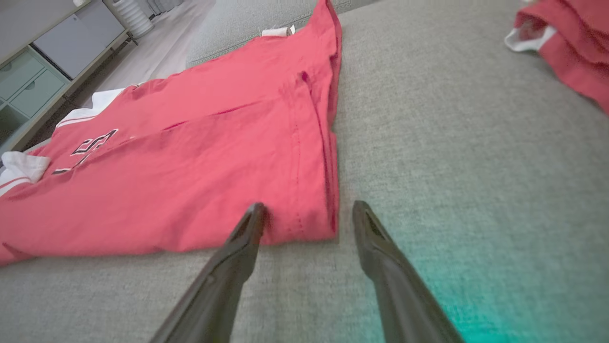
What is the range offset of the surface at (87, 223) behind the surface at (71, 320)?
25 mm
Which sits further from the lens, the garment at (199, 176) or the surface at (120, 37)?
the surface at (120, 37)
The surface at (312, 164) — depth?
111 mm
How far is the surface at (231, 42) beyond the surface at (89, 298) as seen from the camera?
292 mm
What's the z-distance of the surface at (398, 221) from the camera?
94 mm
If you stretched a string from the garment at (199, 176) straight to the surface at (87, 223), how long would it be?
83 mm
